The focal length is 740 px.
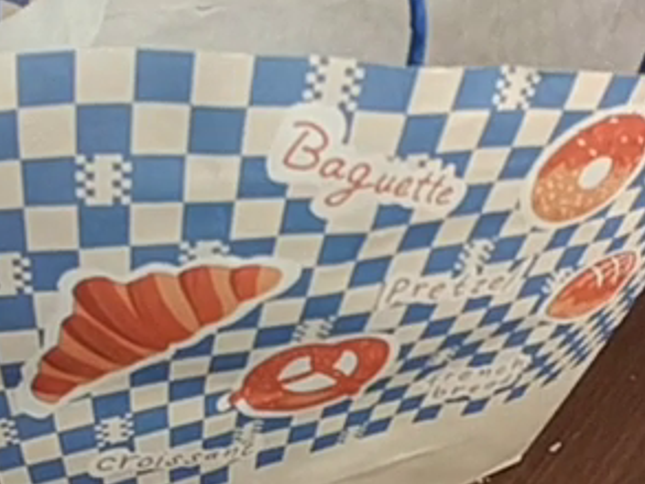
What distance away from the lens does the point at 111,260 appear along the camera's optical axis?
6.60 inches

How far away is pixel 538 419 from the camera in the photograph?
0.362 metres

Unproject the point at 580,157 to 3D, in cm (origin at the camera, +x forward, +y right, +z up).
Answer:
(20.3, 7.3, 2.5)

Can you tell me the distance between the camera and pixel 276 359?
218 millimetres

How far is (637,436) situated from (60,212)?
42.1cm

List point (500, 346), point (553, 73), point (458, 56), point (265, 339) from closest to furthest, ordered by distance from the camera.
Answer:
point (553, 73), point (265, 339), point (500, 346), point (458, 56)

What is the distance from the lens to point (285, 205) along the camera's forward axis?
17.4cm

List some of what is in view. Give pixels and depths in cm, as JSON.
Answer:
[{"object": "bag", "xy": [311, 293], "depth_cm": 20.0}]

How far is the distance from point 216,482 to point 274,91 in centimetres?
16.5

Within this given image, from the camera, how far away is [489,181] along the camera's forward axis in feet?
0.638

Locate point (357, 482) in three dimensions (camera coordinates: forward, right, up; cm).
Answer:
(31.8, 1.5, -10.7)

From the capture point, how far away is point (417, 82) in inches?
6.32

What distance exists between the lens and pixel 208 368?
0.210 meters

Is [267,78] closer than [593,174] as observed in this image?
Yes

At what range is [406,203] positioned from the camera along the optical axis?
18.7 cm

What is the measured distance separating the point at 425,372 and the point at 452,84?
130 millimetres

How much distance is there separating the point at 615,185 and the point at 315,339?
10.6cm

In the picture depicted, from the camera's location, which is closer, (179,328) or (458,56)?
(179,328)
